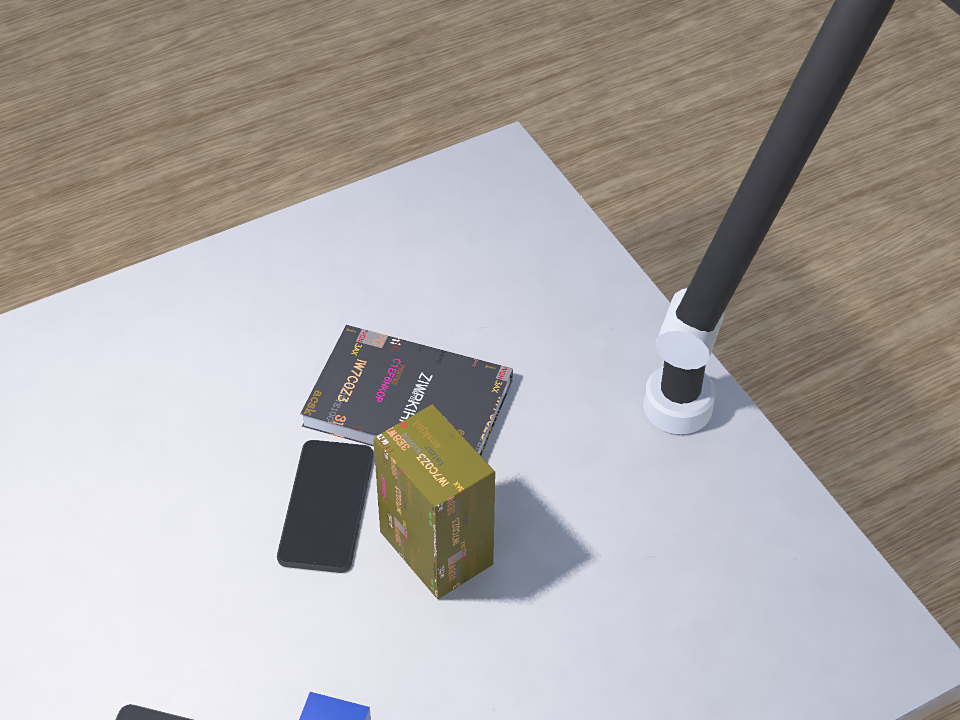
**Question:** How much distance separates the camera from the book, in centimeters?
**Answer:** About 171 cm.

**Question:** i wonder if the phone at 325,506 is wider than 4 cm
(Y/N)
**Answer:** Y

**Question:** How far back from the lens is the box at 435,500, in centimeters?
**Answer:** Roughly 146 cm.

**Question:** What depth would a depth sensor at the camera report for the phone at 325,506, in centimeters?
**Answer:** Roughly 163 cm.

